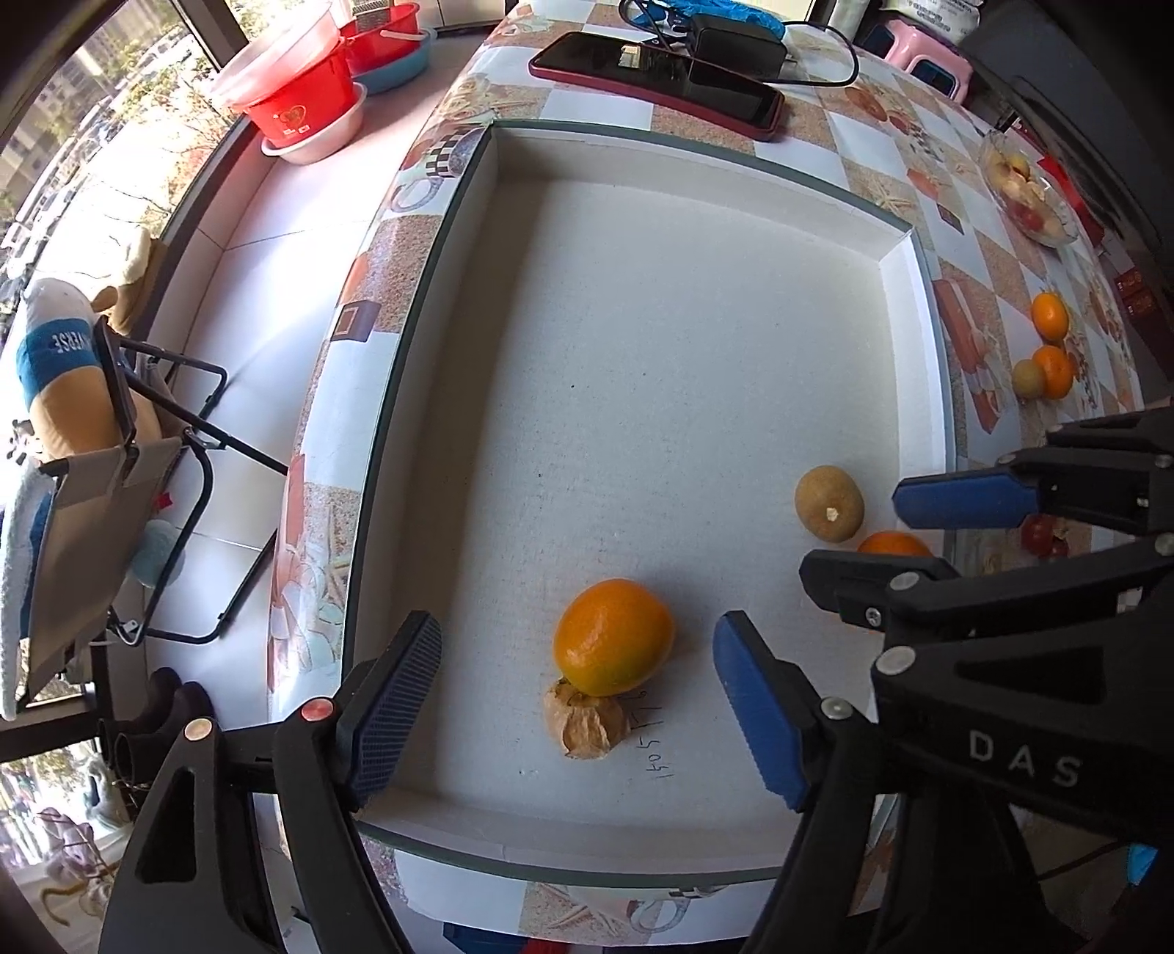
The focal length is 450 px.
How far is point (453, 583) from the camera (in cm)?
15.5
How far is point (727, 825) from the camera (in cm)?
14.5
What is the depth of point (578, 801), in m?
0.146
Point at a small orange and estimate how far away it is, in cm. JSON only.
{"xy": [613, 637], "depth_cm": 12.5}
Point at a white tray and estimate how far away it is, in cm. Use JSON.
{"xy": [650, 332], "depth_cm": 16.7}
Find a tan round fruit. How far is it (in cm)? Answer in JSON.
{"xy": [829, 505], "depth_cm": 14.5}
